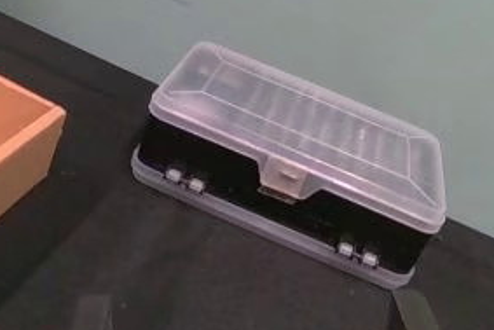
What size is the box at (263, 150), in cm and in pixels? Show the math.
Actual size ~ 15.0 cm
Opposite edges: (150, 103), (442, 224)
Apparent size = sqrt((442 - 150)**2 + (224 - 103)**2) = 316 px
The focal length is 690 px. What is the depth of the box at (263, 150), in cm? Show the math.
Depth = focal length * actual size / apparent size = 690 * 15.0 / 316 = 32.8 cm
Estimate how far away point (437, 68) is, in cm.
65.2
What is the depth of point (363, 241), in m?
0.335
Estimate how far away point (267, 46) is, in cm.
70.4
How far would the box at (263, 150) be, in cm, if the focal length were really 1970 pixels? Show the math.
Depth = focal length * actual size / apparent size = 1970 * 15.0 / 316 = 93.5 cm
